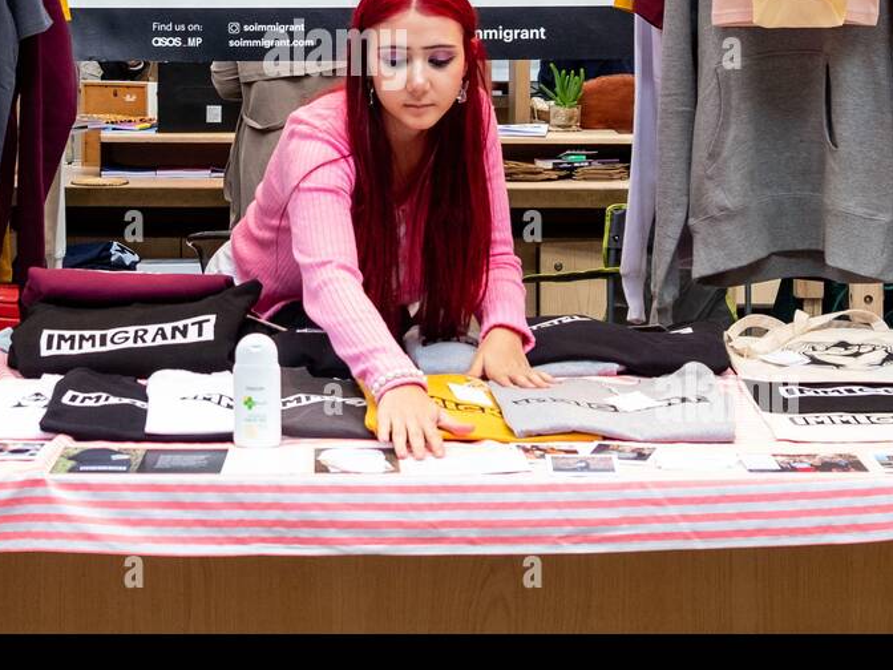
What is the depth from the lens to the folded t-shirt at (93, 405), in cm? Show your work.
Edges: (45, 406), (147, 405)
True span across the view ≈ 16.7 cm
Span in the image = √((147 − 45)² + (406 − 405)²) = 102 px
Focal length ≈ 1630 px
Distance from the camera = focal length × true span / span in the image = 1630 × 16.7 / 102 = 266.9 cm
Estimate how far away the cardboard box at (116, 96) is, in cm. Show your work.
Edges: (81, 98), (151, 100)
True span across the view ≈ 26.9 cm
Span in the image = √((151 − 81)² + (100 − 98)²) = 70 px
Distance from the camera = focal length × true span / span in the image = 1630 × 26.9 / 70 = 626.4 cm
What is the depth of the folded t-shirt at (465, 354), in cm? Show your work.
Edges: (414, 362), (616, 363)
True span across the view ≈ 36.7 cm
Span in the image = √((616 − 414)² + (363 − 362)²) = 202 px
Distance from the camera = focal length × true span / span in the image = 1630 × 36.7 / 202 = 296.1 cm
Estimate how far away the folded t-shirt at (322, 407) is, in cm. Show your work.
Edges: (281, 403), (366, 403)
True span across the view ≈ 13.9 cm
Span in the image = 366 − 281 = 85 px
Distance from the camera = focal length × true span / span in the image = 1630 × 13.9 / 85 = 266.6 cm
